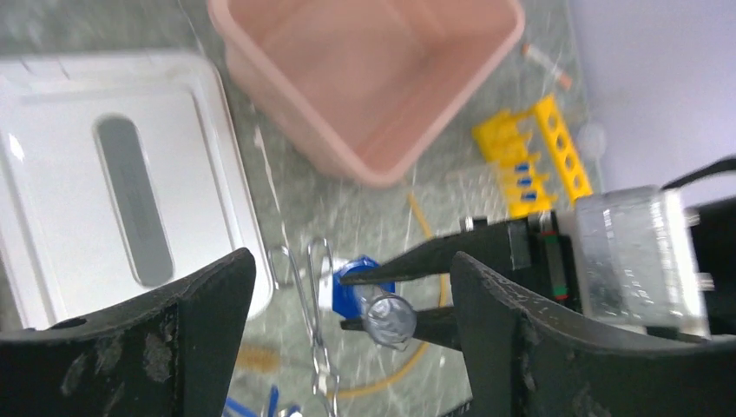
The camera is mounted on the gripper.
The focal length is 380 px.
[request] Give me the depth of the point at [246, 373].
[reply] 0.414 m.
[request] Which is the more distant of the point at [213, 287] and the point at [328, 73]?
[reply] The point at [328, 73].
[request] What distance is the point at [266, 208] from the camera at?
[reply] 0.432 m.
